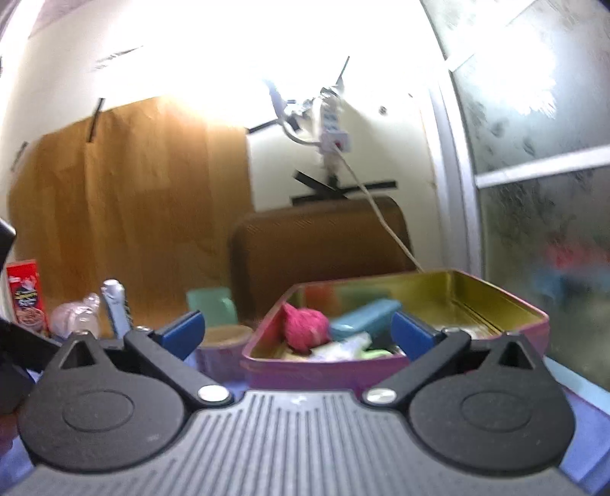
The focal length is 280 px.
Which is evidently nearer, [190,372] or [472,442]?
[472,442]

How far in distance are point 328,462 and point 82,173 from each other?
77.3cm

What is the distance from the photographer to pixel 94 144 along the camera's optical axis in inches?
21.47

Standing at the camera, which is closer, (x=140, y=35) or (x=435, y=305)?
(x=435, y=305)

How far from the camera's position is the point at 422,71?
54.4 centimetres

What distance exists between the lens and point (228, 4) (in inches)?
21.72

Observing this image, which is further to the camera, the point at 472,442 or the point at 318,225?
the point at 318,225

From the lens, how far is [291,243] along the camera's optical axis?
55.1 centimetres

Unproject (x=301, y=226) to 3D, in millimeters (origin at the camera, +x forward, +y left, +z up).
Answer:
(553, -10, 32)

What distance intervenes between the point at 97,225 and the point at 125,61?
0.45m

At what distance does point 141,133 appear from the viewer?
55.2 centimetres

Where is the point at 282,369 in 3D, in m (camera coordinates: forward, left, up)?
(0.226, 0.011, -0.108)

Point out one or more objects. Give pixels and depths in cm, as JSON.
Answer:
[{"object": "pink ball", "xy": [305, 328], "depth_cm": 37.7}]

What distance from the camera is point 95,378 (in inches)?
1.97

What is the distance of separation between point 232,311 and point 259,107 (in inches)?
16.62

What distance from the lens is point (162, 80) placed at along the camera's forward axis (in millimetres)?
549

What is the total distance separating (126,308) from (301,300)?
1.161ft

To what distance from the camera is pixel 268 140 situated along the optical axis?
56.8 cm
